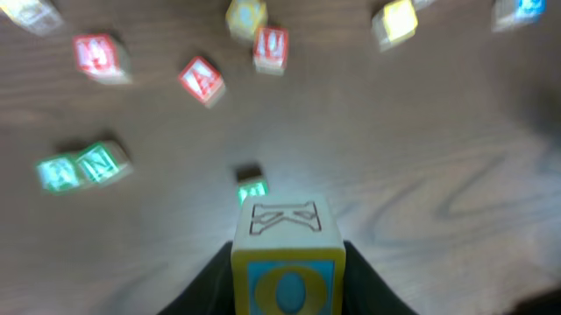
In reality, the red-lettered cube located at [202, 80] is 3.1 cm wide.
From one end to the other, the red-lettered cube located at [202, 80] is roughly 4.6 cm.
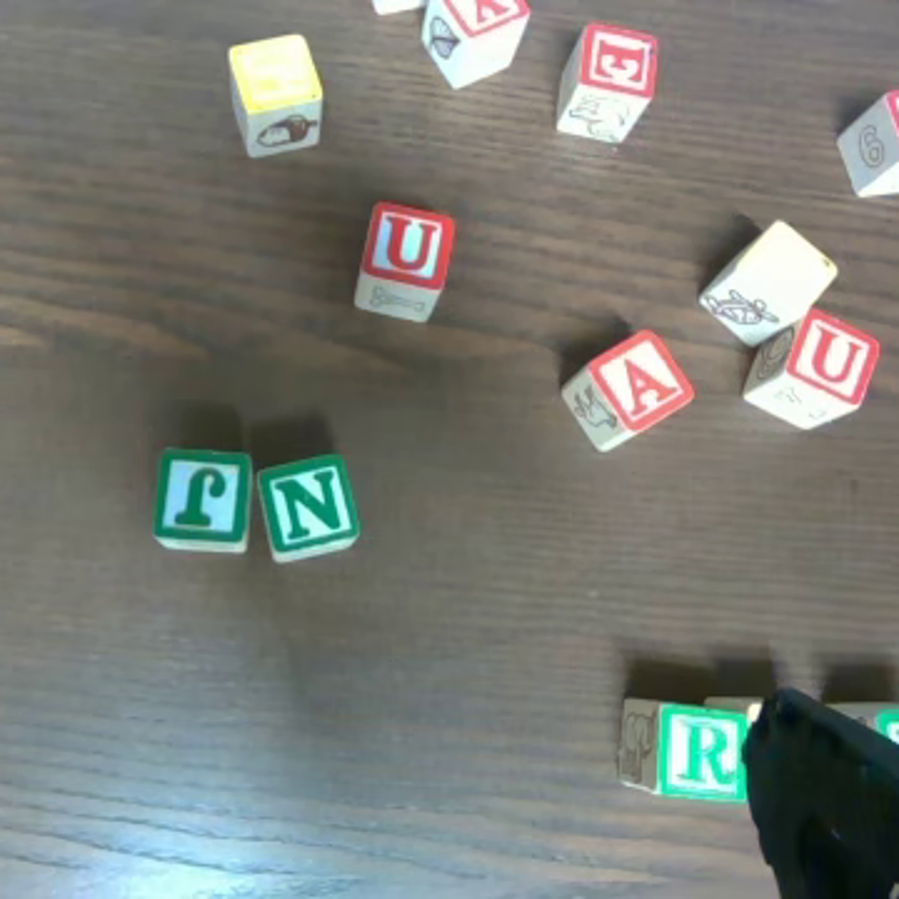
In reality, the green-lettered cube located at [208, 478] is 2.9 cm wide.
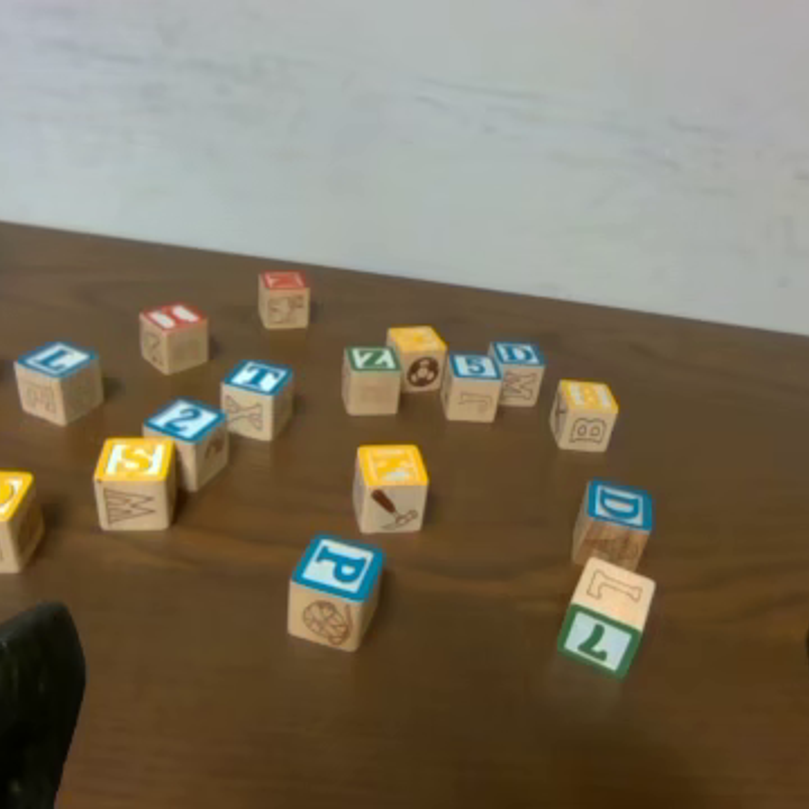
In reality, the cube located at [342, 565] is 3.2 cm wide.
